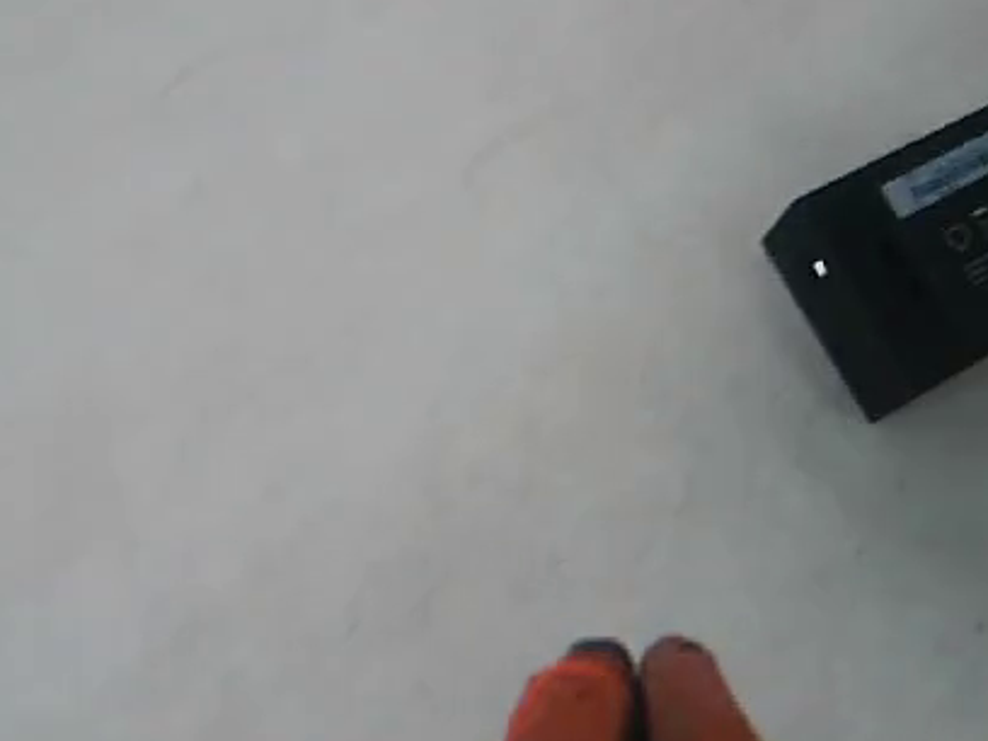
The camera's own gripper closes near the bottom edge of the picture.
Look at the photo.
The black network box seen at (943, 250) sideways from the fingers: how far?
Right: 6.8 cm

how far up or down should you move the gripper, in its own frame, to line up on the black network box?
Up: 1.2 cm

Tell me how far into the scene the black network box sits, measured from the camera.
26.7 cm

